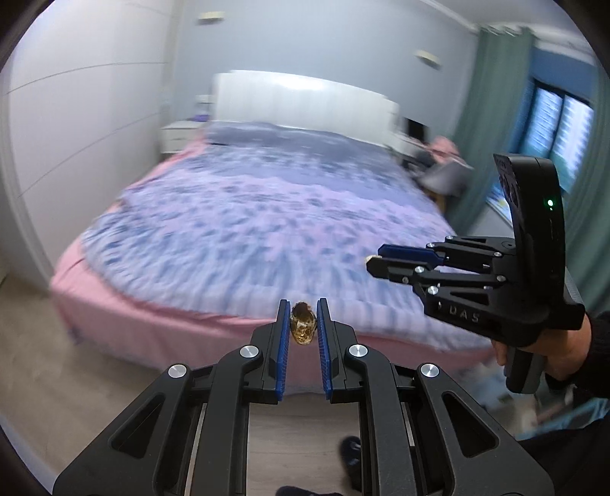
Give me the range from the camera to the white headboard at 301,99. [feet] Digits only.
6
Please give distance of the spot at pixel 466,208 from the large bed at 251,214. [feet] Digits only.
6
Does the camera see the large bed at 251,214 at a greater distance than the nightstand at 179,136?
No
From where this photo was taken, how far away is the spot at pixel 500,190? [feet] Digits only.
5
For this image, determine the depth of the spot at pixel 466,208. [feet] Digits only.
6
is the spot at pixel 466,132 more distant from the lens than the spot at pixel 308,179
Yes
